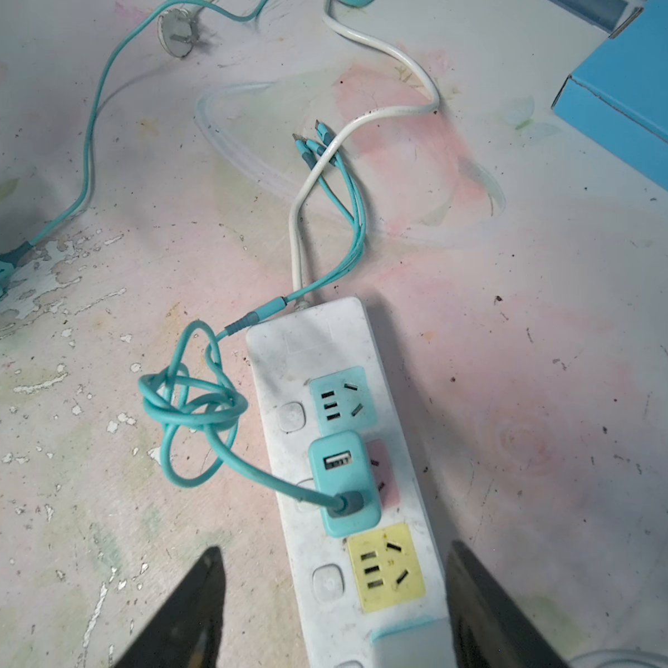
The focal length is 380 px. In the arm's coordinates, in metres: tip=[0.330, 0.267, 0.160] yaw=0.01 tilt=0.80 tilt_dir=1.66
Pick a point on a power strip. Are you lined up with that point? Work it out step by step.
Power strip: pixel (367, 578)
Going straight down, the gripper lands at: (341, 529)
Offset right in the picture ~ 0.012 m
Offset up in the picture ~ -0.025 m
Picture right, in the arm's axes = (cos(yaw), sin(yaw)) = (cos(0.01), sin(0.01)) = (1.000, 0.010)
Picture up, in the arm's axes = (-sin(yaw), cos(yaw)) = (-0.010, 1.000)
Move = offset right * picture right + offset up * picture up = 0.012 * (1.000, 0.010) + (-0.025) * (-0.010, 1.000) = (0.012, -0.025) m
New position = tip + move = (0.330, 0.267) + (0.012, -0.025) = (0.342, 0.242) m
Length of the move = sqrt(0.012**2 + (-0.025)**2) = 0.028 m
Lined up (within 0.02 m)? 0.028 >= 0.02, so no
